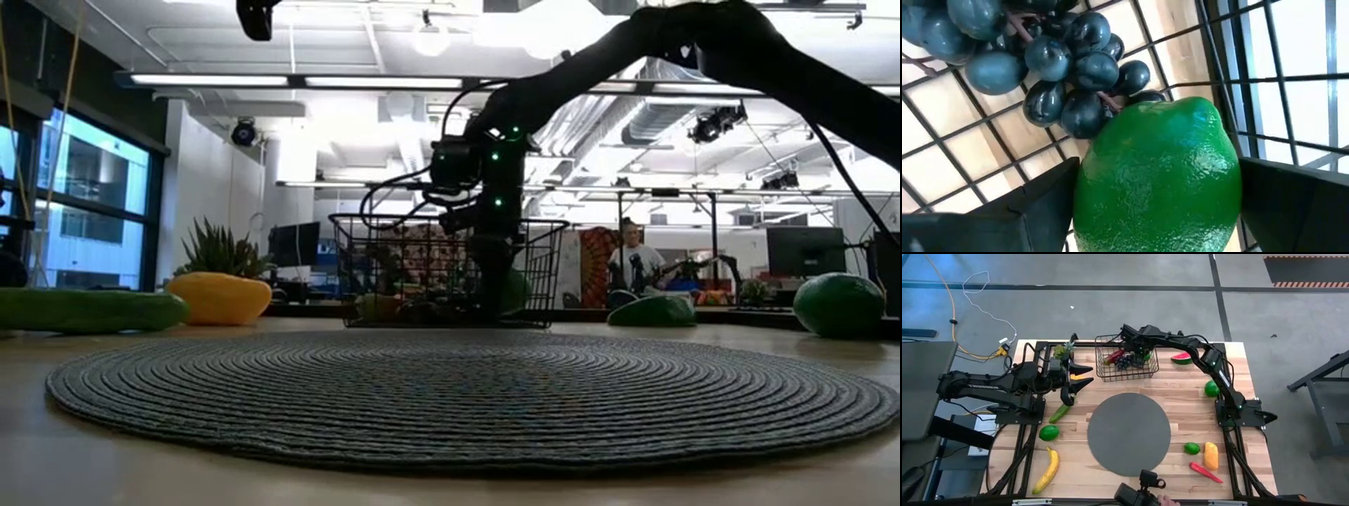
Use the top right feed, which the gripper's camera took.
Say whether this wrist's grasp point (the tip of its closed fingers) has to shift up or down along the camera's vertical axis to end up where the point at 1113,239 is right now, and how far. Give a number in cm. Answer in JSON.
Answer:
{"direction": "down", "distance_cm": 1.8}

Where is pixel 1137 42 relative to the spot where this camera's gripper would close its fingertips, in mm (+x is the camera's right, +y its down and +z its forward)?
(-6, -64, 13)

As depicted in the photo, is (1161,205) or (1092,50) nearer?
(1161,205)

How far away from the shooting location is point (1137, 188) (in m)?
0.07

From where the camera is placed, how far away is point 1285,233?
0.218 feet

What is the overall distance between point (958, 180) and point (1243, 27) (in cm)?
17.9

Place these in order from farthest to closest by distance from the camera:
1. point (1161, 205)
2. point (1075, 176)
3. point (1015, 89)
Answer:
point (1015, 89) → point (1075, 176) → point (1161, 205)

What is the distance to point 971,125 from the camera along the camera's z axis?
10.9cm

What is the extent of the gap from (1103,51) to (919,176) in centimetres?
10.7

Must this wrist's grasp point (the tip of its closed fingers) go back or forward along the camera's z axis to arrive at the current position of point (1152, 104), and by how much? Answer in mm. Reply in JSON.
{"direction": "back", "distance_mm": 24}

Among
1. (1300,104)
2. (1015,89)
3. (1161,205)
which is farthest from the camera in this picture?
(1300,104)

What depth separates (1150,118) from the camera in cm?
7.7

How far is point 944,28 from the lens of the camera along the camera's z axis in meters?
0.09

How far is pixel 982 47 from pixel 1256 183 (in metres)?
0.12

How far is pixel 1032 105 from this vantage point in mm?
93

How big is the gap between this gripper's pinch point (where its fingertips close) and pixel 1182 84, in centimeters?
5.3

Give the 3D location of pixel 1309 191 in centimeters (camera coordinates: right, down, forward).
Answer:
(4.9, 1.8, 6.1)

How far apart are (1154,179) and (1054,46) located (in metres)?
0.06

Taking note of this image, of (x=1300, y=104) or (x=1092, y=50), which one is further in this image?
(x=1300, y=104)

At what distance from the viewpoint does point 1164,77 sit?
130mm

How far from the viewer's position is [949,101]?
0.341 feet

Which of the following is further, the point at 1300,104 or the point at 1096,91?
the point at 1300,104

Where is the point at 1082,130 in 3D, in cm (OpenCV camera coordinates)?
(-2.0, 0.2, 9.5)

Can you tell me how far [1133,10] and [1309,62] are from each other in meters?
0.13

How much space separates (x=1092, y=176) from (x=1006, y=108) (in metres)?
0.07

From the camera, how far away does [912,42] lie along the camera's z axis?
94mm

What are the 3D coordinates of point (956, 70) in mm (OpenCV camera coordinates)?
(-80, -26, 103)
